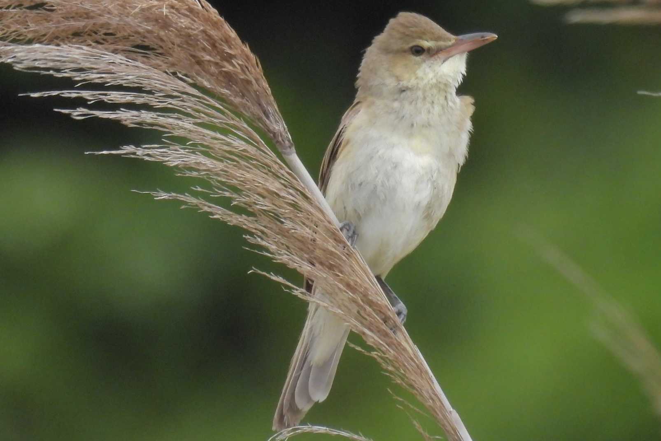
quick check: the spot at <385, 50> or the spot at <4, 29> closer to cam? the spot at <4, 29>
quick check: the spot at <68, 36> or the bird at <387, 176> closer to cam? the spot at <68, 36>
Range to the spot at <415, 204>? ~23.4 inches
